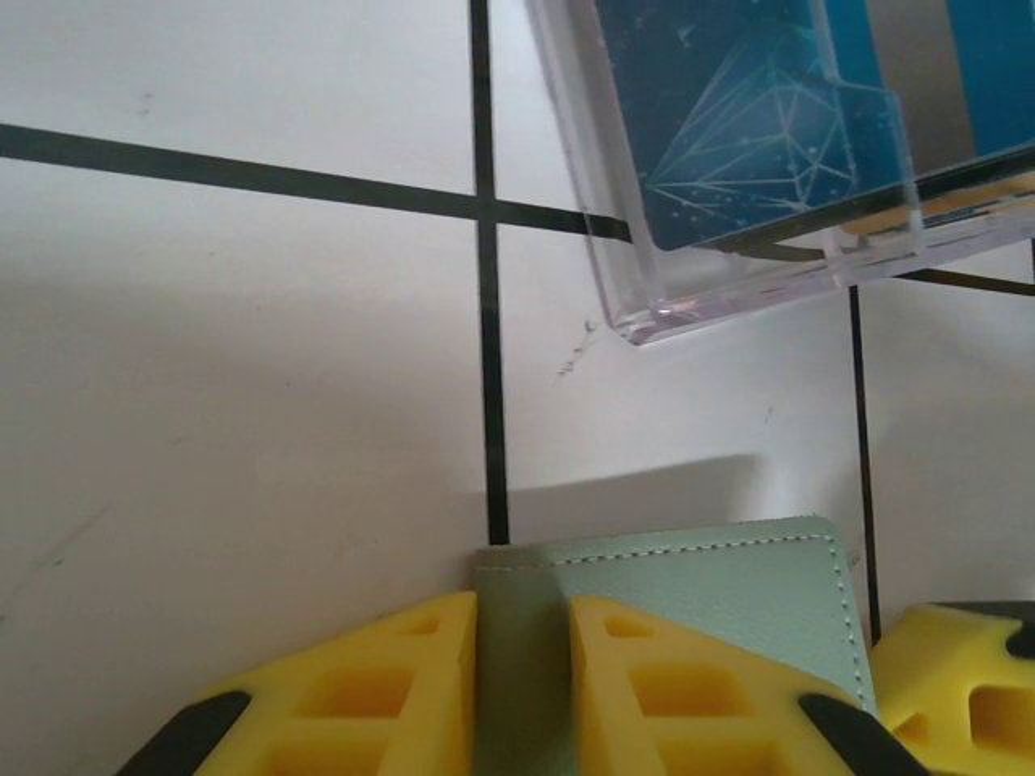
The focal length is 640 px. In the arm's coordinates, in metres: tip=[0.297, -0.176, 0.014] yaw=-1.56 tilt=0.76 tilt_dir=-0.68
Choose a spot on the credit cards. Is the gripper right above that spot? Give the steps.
Credit cards: at (728, 130)
Going straight down, the gripper lands at: (524, 624)
Gap right in the image ≈ 0.026 m
Gap up in the image ≈ 0.075 m
Image right, in the arm's axes = (cos(yaw), sin(yaw)) = (cos(-1.56), sin(-1.56)) = (0.011, -1.000)
Image up, in the arm's axes = (-sin(yaw), cos(yaw)) = (1.000, 0.011)
Move = gap right * image right + gap up * image up = 0.026 * (0.011, -1.000) + 0.075 * (1.000, 0.011) = (0.075, -0.025) m
Target = tip + move = (0.297, -0.176) + (0.075, -0.025) = (0.372, -0.201) m
Distance to move = sqrt(0.075^2 + (-0.025)^2) = 0.079 m
Lined up (within 0.02 m)? 0.079 >= 0.02, so no
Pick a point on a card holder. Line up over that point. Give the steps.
Card holder: at (694, 590)
Going straight down, the gripper lands at: (524, 624)
Gap right in the image ≈ 0.026 m
Gap up in the image ≈ 0.003 m
Image right, in the arm's axes = (cos(yaw), sin(yaw)) = (cos(-1.56), sin(-1.56)) = (0.011, -1.000)
Image up, in the arm's axes = (-sin(yaw), cos(yaw)) = (1.000, 0.011)
Move = gap right * image right + gap up * image up = 0.026 * (0.011, -1.000) + 0.003 * (1.000, 0.011) = (0.003, -0.026) m
Target = tip + move = (0.297, -0.176) + (0.003, -0.026) = (0.300, -0.202) m
Distance to move = sqrt(0.003^2 + (-0.026)^2) = 0.026 m
Lined up before moving (within 0.02 m)? 0.026 >= 0.02, so no
